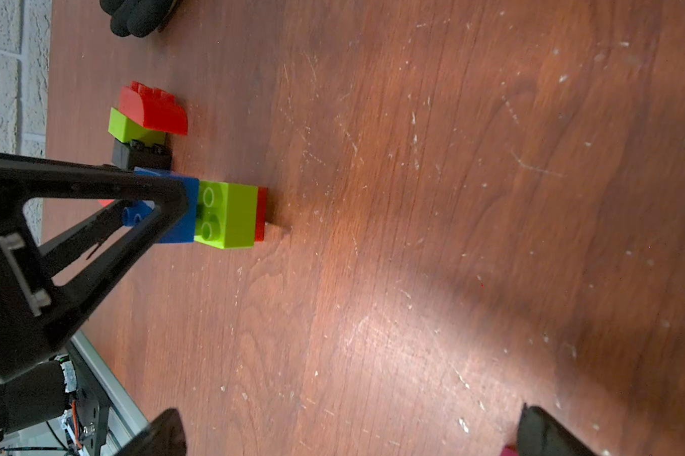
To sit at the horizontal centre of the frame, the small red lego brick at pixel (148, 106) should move right.
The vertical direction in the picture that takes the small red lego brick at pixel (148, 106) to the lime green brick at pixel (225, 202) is down.
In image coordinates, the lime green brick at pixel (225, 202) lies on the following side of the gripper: left.
